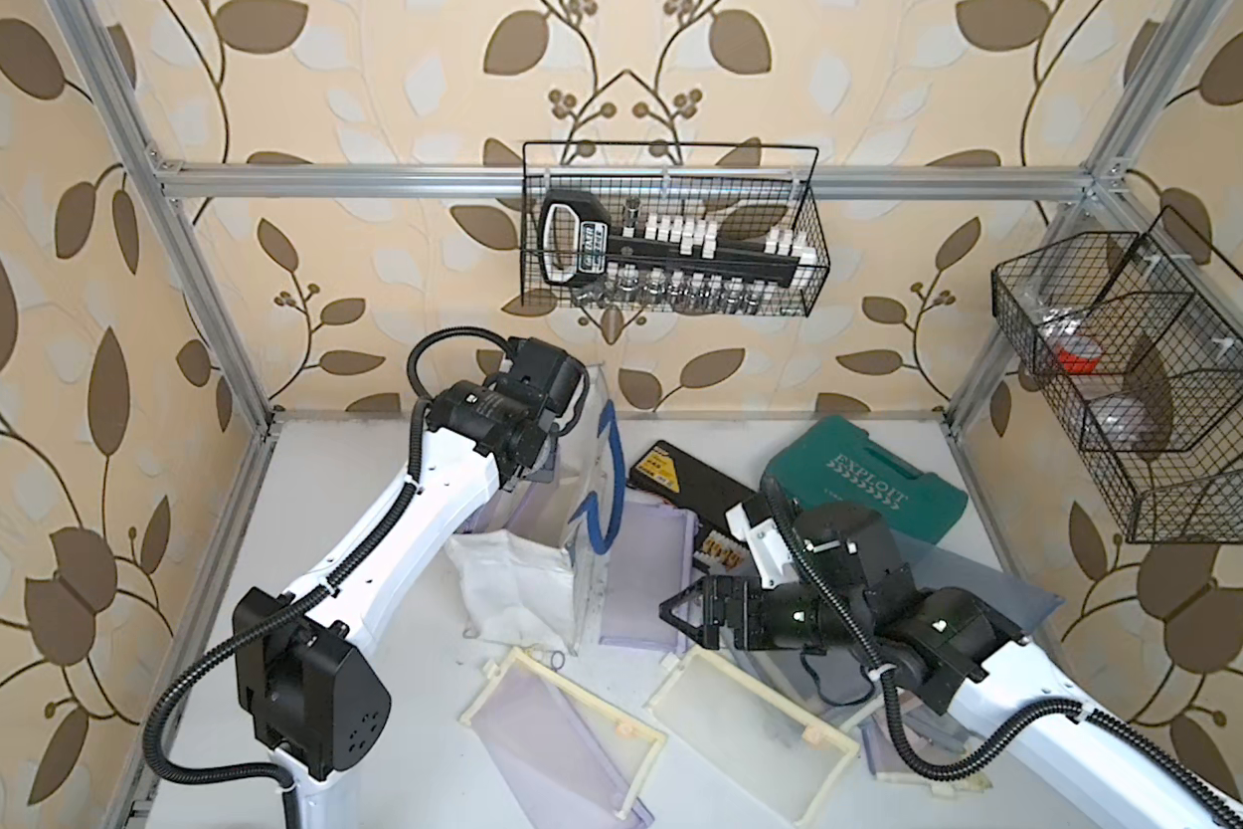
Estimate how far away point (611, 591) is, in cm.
101.9
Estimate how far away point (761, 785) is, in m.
0.850
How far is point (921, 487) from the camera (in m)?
1.085
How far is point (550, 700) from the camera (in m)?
0.907
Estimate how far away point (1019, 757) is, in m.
0.494
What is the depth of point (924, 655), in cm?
51.9
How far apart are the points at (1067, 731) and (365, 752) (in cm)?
48.0
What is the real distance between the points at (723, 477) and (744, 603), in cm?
51.1
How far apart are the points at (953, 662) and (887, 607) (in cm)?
7.4
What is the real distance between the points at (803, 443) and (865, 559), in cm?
60.7
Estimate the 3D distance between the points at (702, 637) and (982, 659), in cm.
22.3
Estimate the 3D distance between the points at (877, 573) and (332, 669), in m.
0.403
